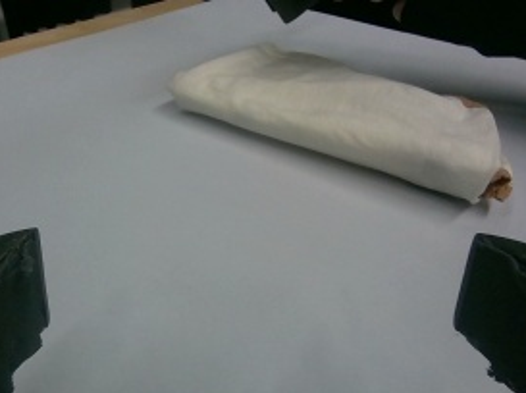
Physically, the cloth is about 8.5 in in length.
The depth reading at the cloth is 10.2 in.
